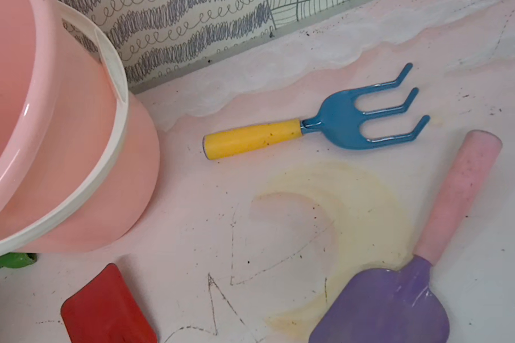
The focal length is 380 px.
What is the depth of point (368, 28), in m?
0.429
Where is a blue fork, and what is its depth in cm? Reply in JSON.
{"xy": [340, 120], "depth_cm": 36.8}
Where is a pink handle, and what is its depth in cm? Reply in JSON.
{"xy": [481, 148], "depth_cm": 28.1}
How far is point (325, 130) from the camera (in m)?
0.365
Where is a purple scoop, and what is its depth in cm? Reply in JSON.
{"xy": [374, 342], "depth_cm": 26.1}
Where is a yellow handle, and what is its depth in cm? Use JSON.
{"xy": [227, 143], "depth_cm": 38.5}
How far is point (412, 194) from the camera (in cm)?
31.6
